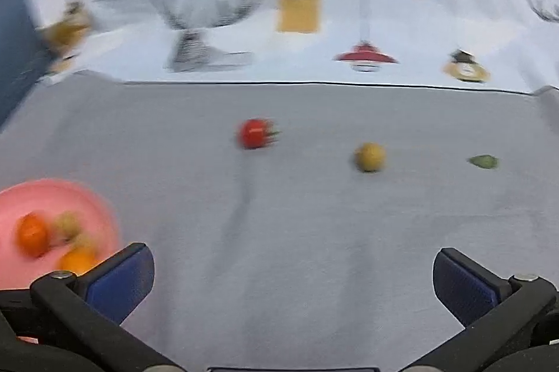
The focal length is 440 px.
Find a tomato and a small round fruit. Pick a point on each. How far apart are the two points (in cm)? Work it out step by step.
Tomato: pixel (255, 133), depth ≈ 45.8 cm
Small round fruit: pixel (369, 157), depth ≈ 41.9 cm
Offset across the image ≈ 11.6 cm
Depth offset = 45.8 − 41.9 = 3.9 cm
Straight-line distance = √(offset across the image² + depth offset²) = √(11.6² + 3.9²) = 12.2 cm
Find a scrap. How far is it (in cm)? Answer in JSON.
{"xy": [483, 160], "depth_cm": 42.6}
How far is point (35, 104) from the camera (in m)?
0.531
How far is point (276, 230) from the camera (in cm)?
37.3
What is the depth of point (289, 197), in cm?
40.4
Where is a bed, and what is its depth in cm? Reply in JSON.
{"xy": [298, 223], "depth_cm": 37.8}
